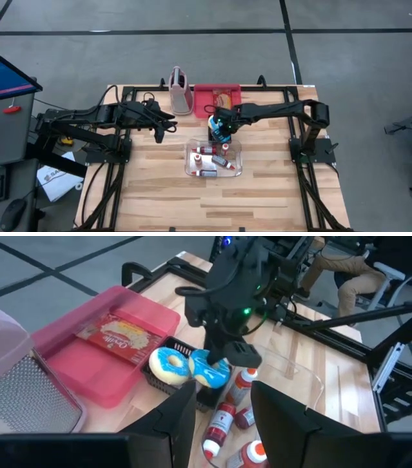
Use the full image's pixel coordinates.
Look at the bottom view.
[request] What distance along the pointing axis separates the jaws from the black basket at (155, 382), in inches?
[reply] Looks like 10.4 in.
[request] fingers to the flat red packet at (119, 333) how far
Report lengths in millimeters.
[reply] Something like 431 mm.
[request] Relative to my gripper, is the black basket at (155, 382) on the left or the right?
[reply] The answer is left.
